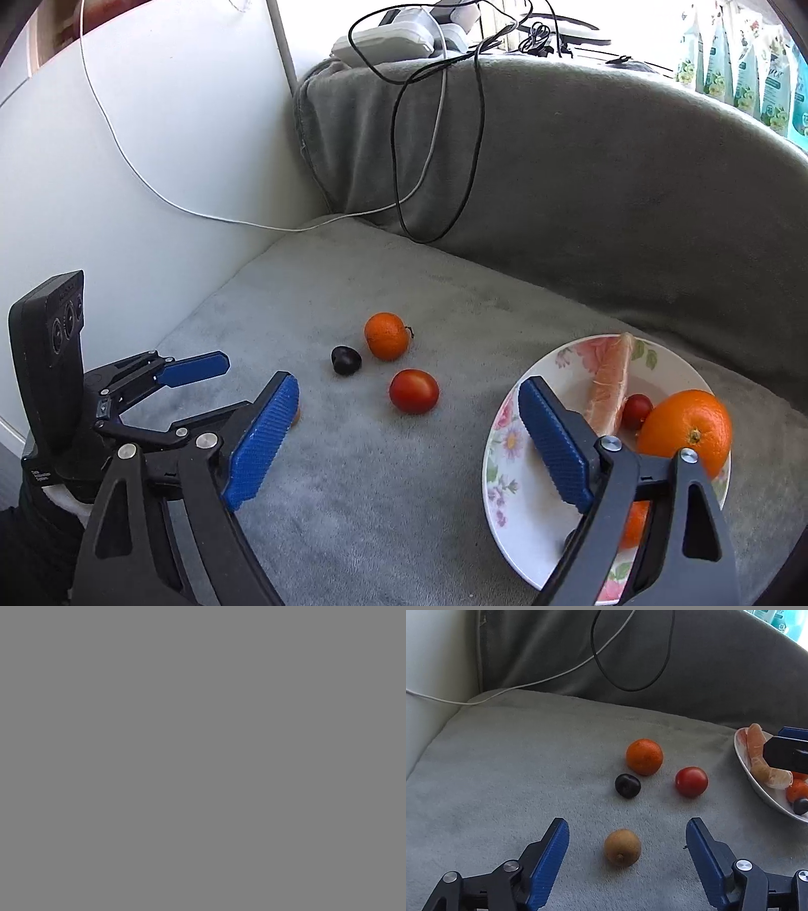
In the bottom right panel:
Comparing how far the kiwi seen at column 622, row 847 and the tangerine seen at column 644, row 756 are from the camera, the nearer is the kiwi.
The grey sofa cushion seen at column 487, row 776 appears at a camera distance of 18 centimeters.
